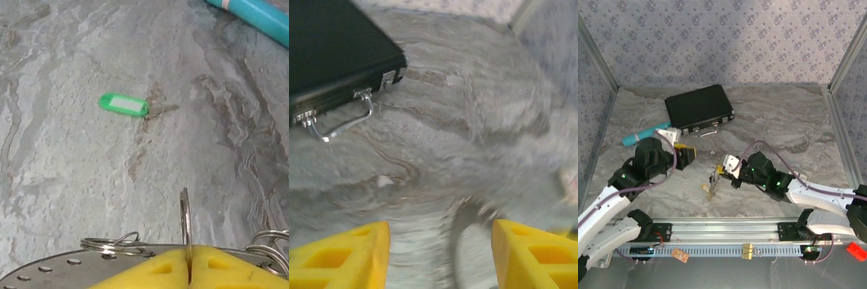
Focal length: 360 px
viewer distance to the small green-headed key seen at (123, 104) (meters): 0.352
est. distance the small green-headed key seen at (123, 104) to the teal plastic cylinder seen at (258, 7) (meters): 0.237
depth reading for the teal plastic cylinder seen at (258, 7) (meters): 0.447
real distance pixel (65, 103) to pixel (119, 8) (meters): 0.188
